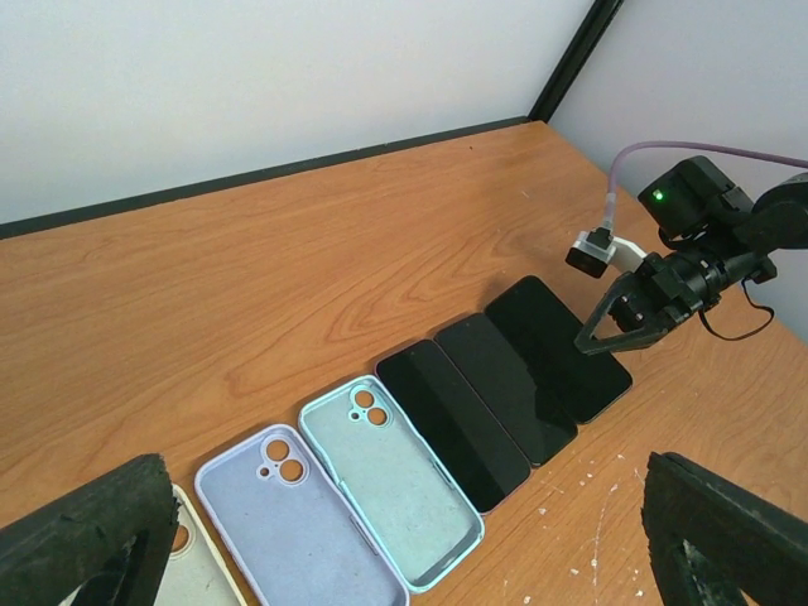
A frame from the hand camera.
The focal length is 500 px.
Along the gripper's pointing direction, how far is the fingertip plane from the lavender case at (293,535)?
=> Roughly 15.3 centimeters
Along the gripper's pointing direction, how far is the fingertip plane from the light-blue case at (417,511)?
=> Roughly 18.7 centimeters
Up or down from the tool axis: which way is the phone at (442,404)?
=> Down
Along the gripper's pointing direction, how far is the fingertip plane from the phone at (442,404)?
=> Roughly 26.8 centimeters
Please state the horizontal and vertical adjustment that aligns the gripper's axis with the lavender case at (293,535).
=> Left 7.2 centimeters, then down 19.7 centimeters
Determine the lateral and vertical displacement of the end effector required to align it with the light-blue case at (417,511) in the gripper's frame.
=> Right 0.9 centimeters, then down 21.2 centimeters
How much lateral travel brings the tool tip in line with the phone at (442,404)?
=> Right 3.1 centimeters
